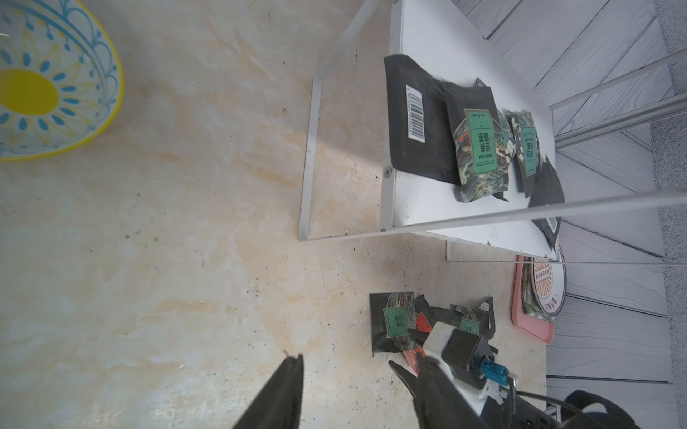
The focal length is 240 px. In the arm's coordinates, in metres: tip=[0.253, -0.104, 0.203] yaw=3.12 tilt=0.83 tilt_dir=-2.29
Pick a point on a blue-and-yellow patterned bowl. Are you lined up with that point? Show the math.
Blue-and-yellow patterned bowl: at (75, 54)
Going straight down, the gripper lands at: (352, 363)
Gap right in the picture ≈ -0.134 m
Gap up in the picture ≈ 0.181 m
Picture right, in the arm's axes = (cos(yaw), sin(yaw)) = (cos(3.12), sin(3.12)) = (-1.000, 0.022)
Picture up, in the arm's axes = (-sin(yaw), cos(yaw)) = (-0.022, -1.000)
Move = gap right * picture right + gap up * picture up = -0.134 * (-1.000, 0.022) + 0.181 * (-0.022, -1.000) = (0.130, -0.184) m
Goal = tip + move = (0.253, -0.104) + (0.130, -0.184) = (0.383, -0.288) m
Distance to move = sqrt(0.130^2 + (-0.184)^2) = 0.225 m
Lined up (within 0.02 m)? 0.225 >= 0.02, so no
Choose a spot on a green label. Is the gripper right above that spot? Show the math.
Green label: at (528, 133)
Going straight down, the gripper lands at: (352, 363)
Gap right in the picture ≈ 0.243 m
Gap up in the picture ≈ 0.167 m
Picture right, in the arm's axes = (cos(yaw), sin(yaw)) = (cos(3.12), sin(3.12)) = (-1.000, 0.022)
Picture up, in the arm's axes = (-sin(yaw), cos(yaw)) = (-0.022, -1.000)
Move = gap right * picture right + gap up * picture up = 0.243 * (-1.000, 0.022) + 0.167 * (-0.022, -1.000) = (-0.247, -0.162) m
Goal = tip + move = (0.253, -0.104) + (-0.247, -0.162) = (0.006, -0.266) m
Distance to move = sqrt((-0.247)^2 + (-0.162)^2) = 0.295 m
Lined up (within 0.02 m)? 0.295 >= 0.02, so no
